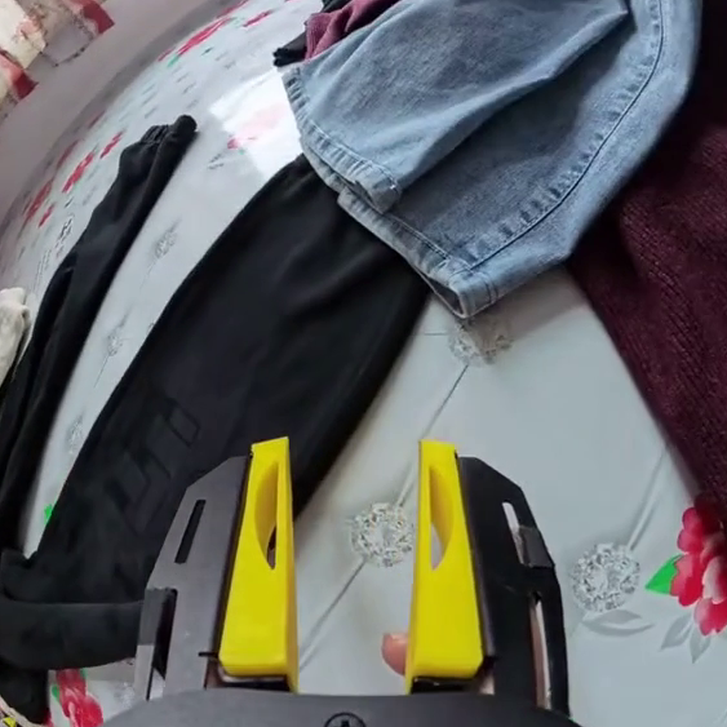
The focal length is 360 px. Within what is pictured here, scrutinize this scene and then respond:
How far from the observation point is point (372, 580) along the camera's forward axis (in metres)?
0.195

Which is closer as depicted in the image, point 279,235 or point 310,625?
point 310,625

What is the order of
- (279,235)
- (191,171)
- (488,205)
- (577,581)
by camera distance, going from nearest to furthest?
(577,581) → (488,205) → (279,235) → (191,171)

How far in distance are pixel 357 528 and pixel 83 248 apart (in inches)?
25.72

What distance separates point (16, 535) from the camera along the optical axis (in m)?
0.397

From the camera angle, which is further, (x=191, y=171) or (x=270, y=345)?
(x=191, y=171)

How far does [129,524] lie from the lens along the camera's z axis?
282 mm

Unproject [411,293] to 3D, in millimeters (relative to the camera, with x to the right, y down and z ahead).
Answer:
(33, -49, 253)

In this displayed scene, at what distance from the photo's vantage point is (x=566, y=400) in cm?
19.8

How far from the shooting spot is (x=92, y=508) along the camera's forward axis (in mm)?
315

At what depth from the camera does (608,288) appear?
198mm

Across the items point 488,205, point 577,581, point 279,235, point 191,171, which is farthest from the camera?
point 191,171

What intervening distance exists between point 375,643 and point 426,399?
15.8cm

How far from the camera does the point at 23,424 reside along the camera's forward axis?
426 mm

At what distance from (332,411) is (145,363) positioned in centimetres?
23.2

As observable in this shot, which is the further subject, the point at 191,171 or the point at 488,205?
the point at 191,171

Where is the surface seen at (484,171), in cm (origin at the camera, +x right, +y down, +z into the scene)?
(8.7, -14.0, 24.2)

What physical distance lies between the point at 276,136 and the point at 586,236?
14.71 inches

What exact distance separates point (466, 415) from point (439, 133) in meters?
0.204

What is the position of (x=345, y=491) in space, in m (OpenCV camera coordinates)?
(-0.011, 0.081, 0.222)

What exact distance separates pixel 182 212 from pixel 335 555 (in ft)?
1.473

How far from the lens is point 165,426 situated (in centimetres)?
29.9

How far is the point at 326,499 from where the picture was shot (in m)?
0.225
